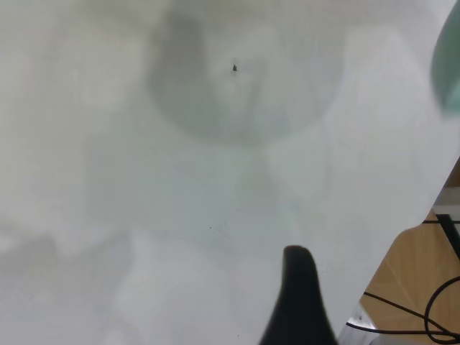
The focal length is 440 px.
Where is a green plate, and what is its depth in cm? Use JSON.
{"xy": [448, 65], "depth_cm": 54.2}
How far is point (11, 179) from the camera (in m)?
0.235
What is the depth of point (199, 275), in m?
0.306
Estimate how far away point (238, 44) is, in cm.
33.7
